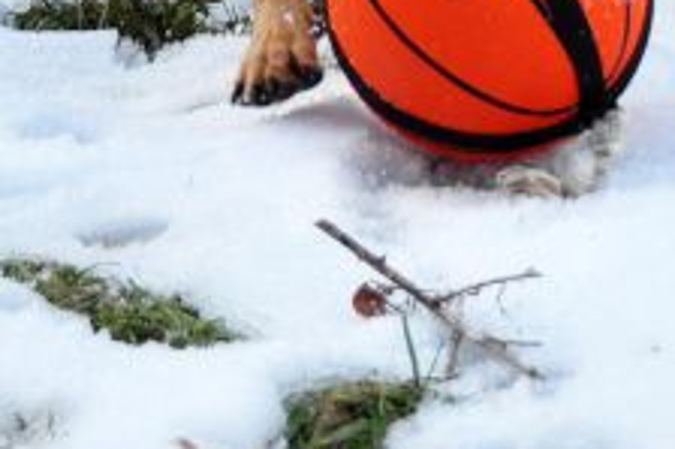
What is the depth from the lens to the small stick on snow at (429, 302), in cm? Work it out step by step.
Edges: (317, 221), (537, 276)
True size parallel to the image plane: about 27.2 cm
Size in pixels = sqrt((537 - 317)^2 + (276 - 221)^2) = 227 px
Focal length: about 4040 px
Depth = focal length * true size / size in pixels = 4040 * 27.2 / 227 = 484.1 cm
